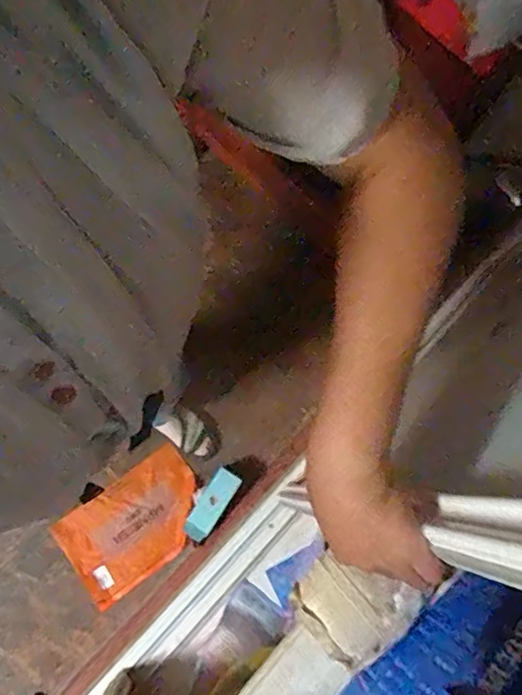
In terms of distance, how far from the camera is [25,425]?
0.267 meters

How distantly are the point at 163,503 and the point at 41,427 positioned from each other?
1041 millimetres

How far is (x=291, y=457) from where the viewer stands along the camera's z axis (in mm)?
1282

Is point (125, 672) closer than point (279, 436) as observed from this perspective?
Yes

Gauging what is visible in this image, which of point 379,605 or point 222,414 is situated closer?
point 379,605

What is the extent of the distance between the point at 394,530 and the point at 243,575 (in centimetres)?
83.0

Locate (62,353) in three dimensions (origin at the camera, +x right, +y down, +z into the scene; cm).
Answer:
(-10.0, 0.3, 26.1)

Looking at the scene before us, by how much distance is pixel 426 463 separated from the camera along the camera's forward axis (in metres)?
0.431

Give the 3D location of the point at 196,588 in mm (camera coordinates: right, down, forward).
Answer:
(-136, 506, 1089)

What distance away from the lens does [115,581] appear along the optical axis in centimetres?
122.1

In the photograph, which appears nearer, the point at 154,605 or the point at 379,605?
the point at 379,605

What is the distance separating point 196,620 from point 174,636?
5.1 cm

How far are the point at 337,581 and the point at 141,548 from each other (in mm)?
763

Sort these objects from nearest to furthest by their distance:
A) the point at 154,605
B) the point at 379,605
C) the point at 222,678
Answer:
1. the point at 379,605
2. the point at 222,678
3. the point at 154,605

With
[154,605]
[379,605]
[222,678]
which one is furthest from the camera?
[154,605]

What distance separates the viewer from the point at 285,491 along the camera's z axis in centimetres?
103.2

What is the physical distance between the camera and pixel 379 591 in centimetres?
57.9

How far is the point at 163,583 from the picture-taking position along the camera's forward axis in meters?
1.207

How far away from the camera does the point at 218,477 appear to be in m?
1.227

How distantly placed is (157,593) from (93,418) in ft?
3.438

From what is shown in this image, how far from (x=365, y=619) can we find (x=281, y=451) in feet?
2.319

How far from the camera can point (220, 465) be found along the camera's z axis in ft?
4.074

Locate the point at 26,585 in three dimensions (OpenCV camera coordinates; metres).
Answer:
(-0.554, 0.565, 1.229)
